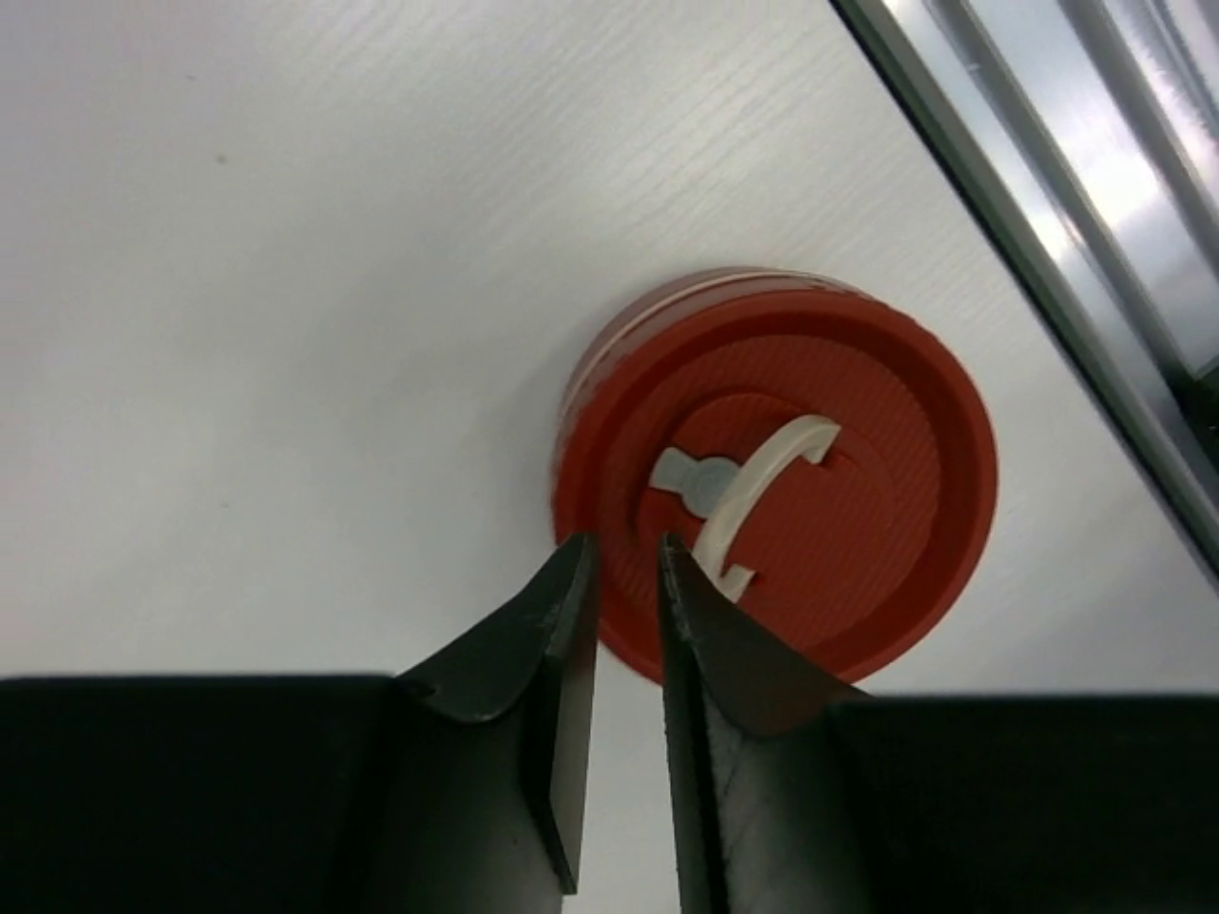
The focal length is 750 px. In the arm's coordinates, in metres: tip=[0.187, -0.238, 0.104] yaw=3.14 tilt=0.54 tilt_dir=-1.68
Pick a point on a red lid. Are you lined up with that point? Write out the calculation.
Red lid: pixel (861, 541)
Where the gripper would land: (616, 484)
Gap right in the image: about 0.064 m
Gap up in the image: about -0.018 m
Image right, in the arm's axes = (cos(yaw), sin(yaw)) = (cos(3.14), sin(3.14)) = (-1.000, 0.002)
Image up, in the arm's axes = (-sin(yaw), cos(yaw)) = (-0.002, -1.000)
Move = gap right * image right + gap up * image up = 0.064 * (-1.000, 0.002) + (-0.018) * (-0.002, -1.000) = (-0.064, 0.018) m
Target = tip + move = (0.187, -0.238) + (-0.064, 0.018) = (0.123, -0.220) m
Distance to move = sqrt((-0.064)^2 + 0.018^2) = 0.066 m
Lined up (within 0.02 m)? 0.066 >= 0.02, so no
